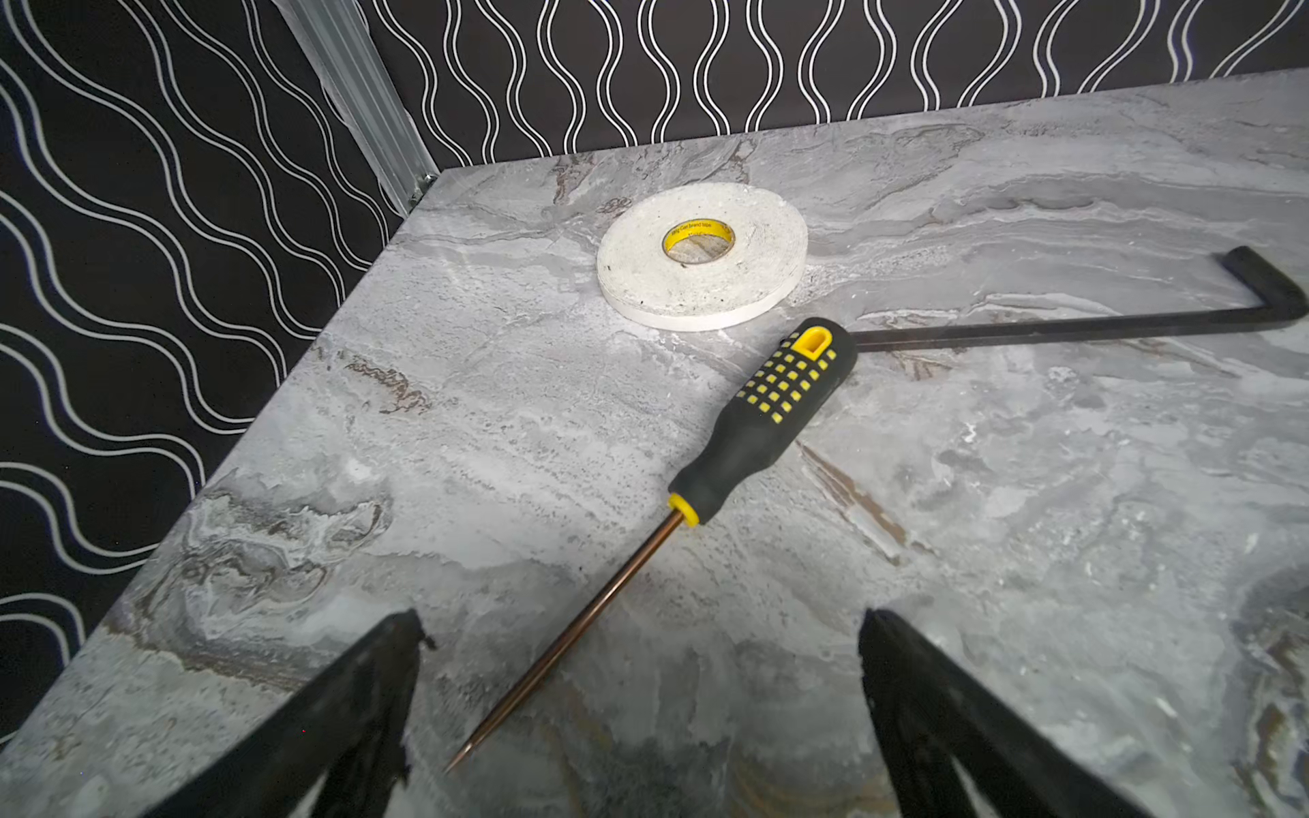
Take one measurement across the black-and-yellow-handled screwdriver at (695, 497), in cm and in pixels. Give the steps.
Actual size ≈ 16.3 cm
Edge pixels: (522, 702), (840, 327)
Size in pixels = √((840 - 522)² + (702 - 327)²) = 492 px
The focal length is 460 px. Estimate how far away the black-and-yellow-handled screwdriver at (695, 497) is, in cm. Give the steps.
Depth = focal length · actual size / size in pixels = 460 · 16.3 / 492 = 15.2 cm
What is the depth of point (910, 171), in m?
0.29
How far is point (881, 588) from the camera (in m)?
0.14
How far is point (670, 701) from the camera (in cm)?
13.5
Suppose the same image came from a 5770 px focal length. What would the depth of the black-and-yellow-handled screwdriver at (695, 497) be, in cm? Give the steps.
Depth = focal length · actual size / size in pixels = 5770 · 16.3 / 492 = 191.2 cm
